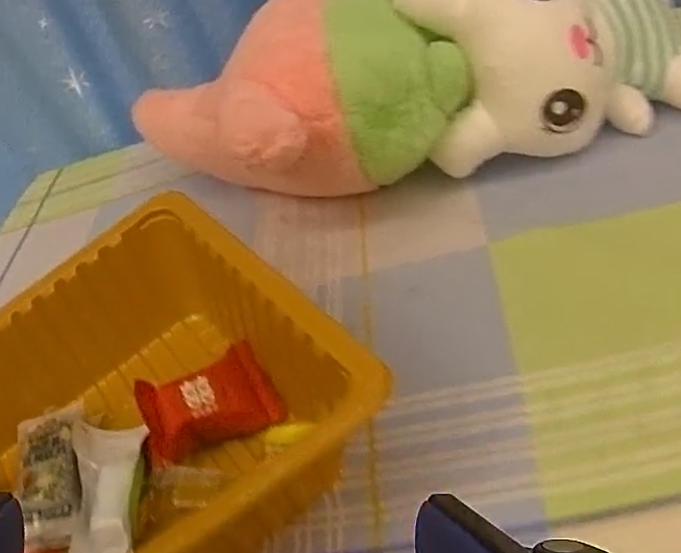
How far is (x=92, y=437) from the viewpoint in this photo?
37.6cm

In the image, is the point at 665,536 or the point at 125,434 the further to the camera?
the point at 125,434

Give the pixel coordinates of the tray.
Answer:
(295,494)

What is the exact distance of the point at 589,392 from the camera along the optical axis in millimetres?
334

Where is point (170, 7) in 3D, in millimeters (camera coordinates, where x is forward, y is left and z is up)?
(665, 147, 245)

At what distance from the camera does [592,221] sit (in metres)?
0.41

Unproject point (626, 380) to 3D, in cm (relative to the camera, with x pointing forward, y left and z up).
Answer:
(33.1, -12.9, -4.4)

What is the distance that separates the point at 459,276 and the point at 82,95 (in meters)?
0.45

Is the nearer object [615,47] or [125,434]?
[125,434]

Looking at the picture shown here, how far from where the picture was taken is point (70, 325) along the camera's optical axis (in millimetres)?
417

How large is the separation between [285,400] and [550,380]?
0.13 meters

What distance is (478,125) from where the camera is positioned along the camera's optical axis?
17.59 inches

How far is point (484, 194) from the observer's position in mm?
463

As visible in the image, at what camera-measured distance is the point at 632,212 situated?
408mm

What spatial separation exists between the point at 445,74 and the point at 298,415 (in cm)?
21.0

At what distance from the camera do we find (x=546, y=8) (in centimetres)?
41.4

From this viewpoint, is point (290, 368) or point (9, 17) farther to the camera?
point (9, 17)

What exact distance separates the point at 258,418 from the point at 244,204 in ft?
0.70
